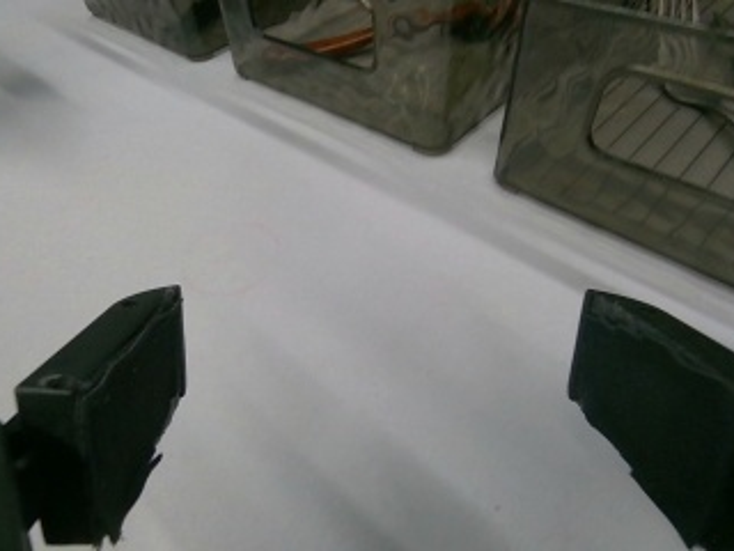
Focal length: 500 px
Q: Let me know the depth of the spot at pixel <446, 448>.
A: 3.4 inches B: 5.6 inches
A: B
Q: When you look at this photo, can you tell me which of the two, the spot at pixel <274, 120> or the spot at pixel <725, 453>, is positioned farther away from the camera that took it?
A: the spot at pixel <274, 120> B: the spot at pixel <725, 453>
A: A
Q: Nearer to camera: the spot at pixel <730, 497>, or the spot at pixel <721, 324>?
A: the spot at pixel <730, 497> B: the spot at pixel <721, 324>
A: A
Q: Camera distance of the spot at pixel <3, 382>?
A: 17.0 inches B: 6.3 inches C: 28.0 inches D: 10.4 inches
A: B
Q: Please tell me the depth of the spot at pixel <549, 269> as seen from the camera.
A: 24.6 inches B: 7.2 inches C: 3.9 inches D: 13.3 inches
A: B
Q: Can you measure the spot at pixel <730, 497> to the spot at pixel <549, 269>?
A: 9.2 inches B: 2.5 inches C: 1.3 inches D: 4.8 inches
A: D
